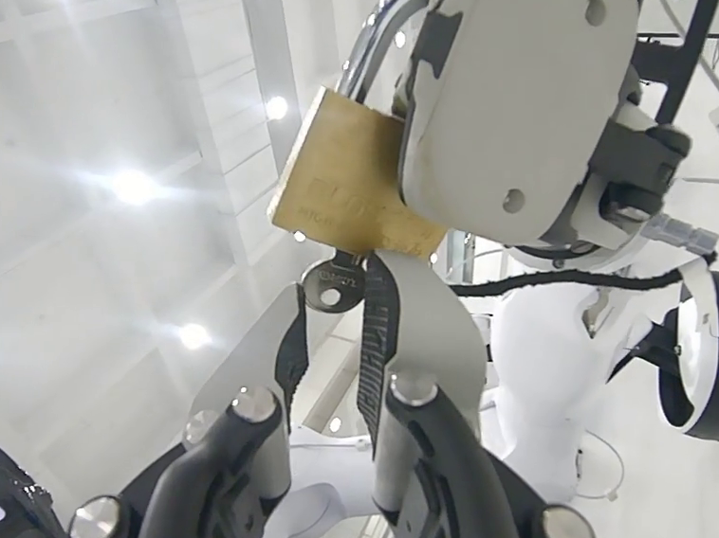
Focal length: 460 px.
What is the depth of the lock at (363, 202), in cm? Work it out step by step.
True size ≈ 3.8 cm
Edges: (344, 251), (397, 119)
Apparent size = √((397 − 344)² + (251 − 119)²) = 142 px
Distance from the camera = focal length × true size / apparent size = 460 × 3.8 / 142 = 12.3 cm
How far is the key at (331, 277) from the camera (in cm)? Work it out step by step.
True size ≈ 1.8 cm
Edges: (321, 261), (349, 308)
Apparent size = √((349 − 321)² + (308 − 261)²) = 55 px
Distance from the camera = focal length × true size / apparent size = 460 × 1.8 / 55 = 15.1 cm
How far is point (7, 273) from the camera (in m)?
2.80
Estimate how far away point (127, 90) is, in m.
3.31
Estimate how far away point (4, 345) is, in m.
2.89
